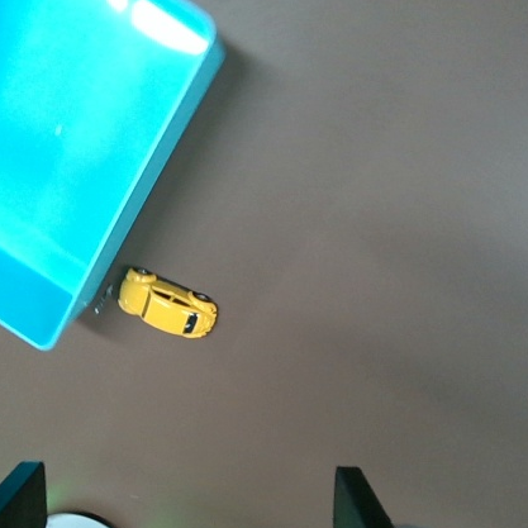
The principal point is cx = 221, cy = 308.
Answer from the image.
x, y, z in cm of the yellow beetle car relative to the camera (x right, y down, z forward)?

-4.0, 0.4, 50.4

